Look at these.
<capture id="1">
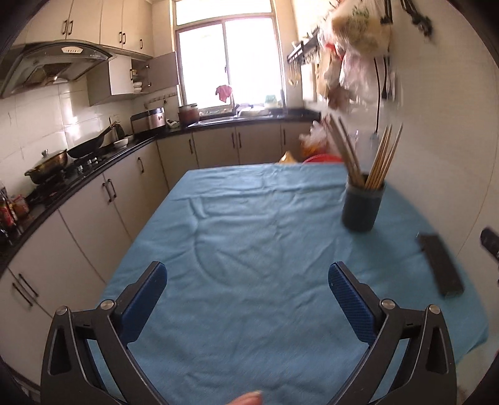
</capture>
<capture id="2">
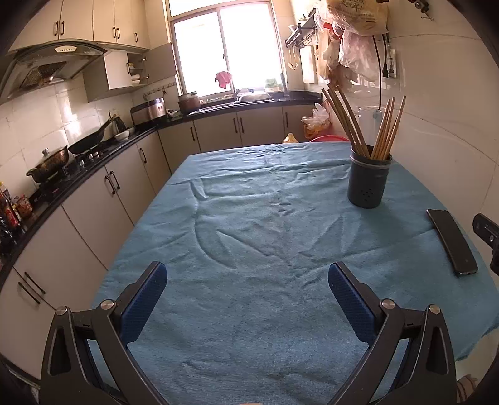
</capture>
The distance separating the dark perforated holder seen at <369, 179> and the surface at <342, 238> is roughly 12 centimetres.
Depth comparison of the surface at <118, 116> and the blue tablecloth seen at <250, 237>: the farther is the surface at <118, 116>.
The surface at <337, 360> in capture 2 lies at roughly 13 centimetres from the camera.
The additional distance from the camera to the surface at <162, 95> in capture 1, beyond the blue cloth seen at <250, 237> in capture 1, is 139 centimetres.
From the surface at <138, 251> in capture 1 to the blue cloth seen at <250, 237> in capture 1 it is 23 centimetres.
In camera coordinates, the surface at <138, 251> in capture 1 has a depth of 33 centimetres.
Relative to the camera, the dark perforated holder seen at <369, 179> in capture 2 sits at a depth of 28 centimetres.
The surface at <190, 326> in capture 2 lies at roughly 19 centimetres from the camera.
